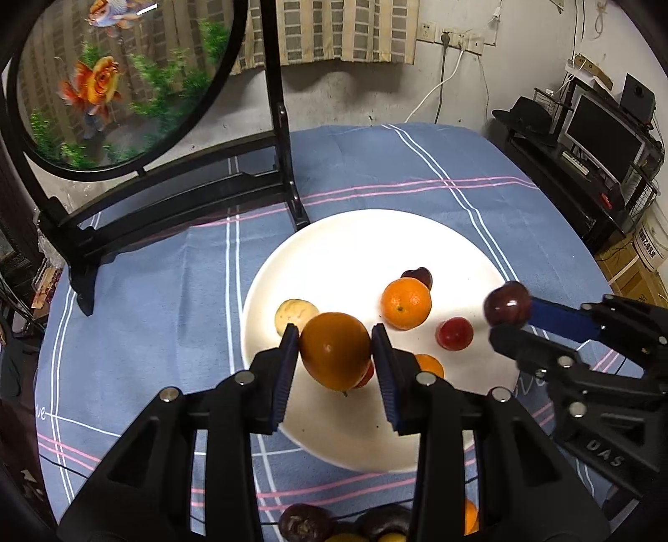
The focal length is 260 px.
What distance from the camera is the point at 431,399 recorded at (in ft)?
0.223

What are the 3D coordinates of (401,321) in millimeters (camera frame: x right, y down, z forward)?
(57, 48, 209)

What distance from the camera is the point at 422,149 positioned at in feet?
1.287

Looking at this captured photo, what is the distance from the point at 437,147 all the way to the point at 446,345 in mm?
352

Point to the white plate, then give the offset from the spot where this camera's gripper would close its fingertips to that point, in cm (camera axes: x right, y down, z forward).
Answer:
(334,249), offset (0.1, -5.0, 13.9)

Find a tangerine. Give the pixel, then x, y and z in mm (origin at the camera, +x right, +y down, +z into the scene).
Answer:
(406,303), at (60, 32, 206)

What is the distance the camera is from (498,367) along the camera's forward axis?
0.184 metres

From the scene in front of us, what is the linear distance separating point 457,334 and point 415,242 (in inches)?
4.50

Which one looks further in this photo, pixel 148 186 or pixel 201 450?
pixel 148 186

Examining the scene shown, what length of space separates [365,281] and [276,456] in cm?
18.8

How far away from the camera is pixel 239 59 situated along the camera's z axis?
54.4cm

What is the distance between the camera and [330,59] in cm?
67.3

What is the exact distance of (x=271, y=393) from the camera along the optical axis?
0.076 metres

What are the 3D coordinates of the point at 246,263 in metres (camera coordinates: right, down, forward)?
(-0.099, -0.001, 0.281)

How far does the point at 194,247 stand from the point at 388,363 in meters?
0.288

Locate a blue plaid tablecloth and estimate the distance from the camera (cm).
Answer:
(146,300), 24.4 cm

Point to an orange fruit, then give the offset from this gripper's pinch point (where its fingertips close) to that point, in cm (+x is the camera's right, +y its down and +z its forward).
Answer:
(335, 351), offset (0.1, 0.3, -2.3)

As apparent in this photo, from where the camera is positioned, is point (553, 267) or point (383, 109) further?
point (383, 109)

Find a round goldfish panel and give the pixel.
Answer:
(121, 79)

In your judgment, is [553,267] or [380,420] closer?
[380,420]

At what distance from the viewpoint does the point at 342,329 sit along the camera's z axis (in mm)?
113

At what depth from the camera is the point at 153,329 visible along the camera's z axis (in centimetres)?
22.3
